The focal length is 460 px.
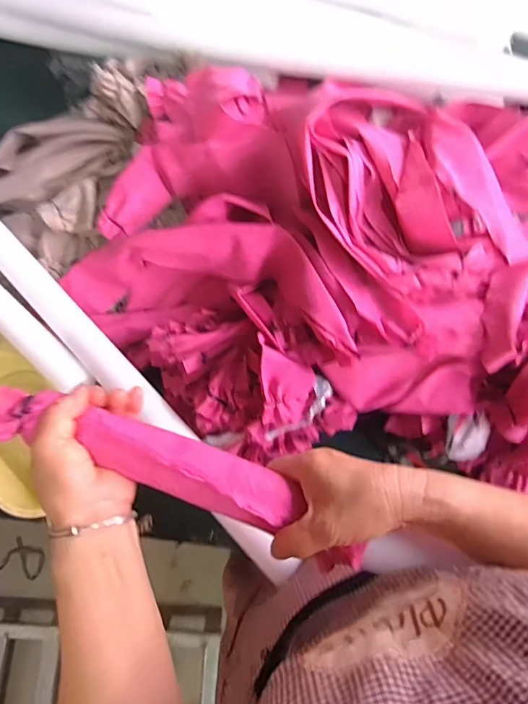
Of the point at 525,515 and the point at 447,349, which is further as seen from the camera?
the point at 447,349

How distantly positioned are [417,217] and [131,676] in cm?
49.2

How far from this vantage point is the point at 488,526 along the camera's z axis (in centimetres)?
33.7

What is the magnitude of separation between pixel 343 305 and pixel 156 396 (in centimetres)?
25.7

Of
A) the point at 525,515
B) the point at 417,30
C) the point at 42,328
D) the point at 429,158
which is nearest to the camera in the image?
the point at 525,515

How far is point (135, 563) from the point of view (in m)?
0.362

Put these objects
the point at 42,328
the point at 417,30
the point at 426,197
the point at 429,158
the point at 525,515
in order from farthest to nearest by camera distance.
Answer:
the point at 417,30 > the point at 42,328 > the point at 429,158 > the point at 426,197 > the point at 525,515

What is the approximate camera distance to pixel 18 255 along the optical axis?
634 mm

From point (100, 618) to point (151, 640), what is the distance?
0.138 ft

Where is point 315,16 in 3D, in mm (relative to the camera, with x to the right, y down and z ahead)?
(82, -538, 699)

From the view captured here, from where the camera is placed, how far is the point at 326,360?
0.554m

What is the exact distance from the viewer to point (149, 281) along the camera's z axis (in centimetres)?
65.6

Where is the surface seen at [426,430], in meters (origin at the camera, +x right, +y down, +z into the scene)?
(0.207, 0.099, 0.593)

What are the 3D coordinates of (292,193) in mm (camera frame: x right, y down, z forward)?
(40, -221, 624)

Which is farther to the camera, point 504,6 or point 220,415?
point 504,6

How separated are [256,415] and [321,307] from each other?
0.152 meters

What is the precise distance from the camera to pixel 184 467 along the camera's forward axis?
367mm

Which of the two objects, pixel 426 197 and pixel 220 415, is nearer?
pixel 426 197

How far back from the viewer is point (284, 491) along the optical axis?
0.381m

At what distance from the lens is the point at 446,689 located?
240 mm

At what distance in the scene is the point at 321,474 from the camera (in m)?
0.365

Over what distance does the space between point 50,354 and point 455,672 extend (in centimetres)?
53.4

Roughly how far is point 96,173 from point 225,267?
261 millimetres
